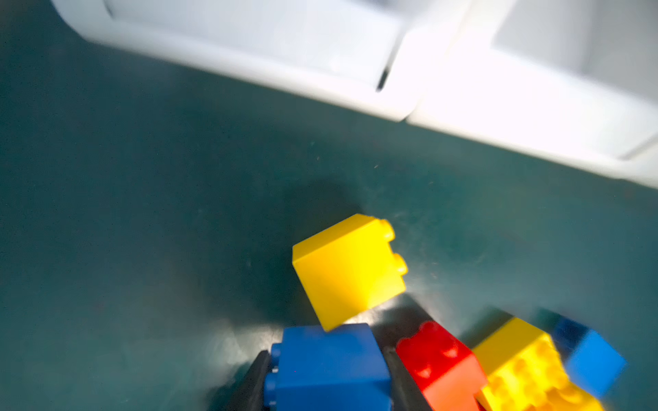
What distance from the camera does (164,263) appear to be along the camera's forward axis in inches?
4.39

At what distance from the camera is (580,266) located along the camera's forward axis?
146 millimetres

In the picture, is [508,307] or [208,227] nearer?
[208,227]

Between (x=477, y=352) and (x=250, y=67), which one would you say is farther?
(x=477, y=352)

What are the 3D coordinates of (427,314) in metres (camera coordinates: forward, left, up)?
(0.135, -0.059, -0.056)

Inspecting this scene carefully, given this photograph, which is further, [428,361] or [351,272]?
[428,361]

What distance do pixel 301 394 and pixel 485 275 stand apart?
0.123m

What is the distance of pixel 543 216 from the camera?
138 mm

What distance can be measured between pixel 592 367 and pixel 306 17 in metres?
0.231

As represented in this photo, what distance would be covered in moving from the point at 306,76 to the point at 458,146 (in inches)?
3.59

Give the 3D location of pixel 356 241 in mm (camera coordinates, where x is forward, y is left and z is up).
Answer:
(95, -13, -11)

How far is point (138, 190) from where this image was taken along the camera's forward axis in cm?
10.6

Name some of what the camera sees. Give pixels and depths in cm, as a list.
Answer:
- single yellow brick (349,271): 9.5 cm
- blue brick (331,352): 8.6 cm

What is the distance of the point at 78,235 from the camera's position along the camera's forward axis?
0.105 m

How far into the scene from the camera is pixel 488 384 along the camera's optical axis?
127 mm

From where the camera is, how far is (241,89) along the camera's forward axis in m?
0.107

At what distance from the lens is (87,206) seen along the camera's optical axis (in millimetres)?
104

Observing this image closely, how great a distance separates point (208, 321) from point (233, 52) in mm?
114
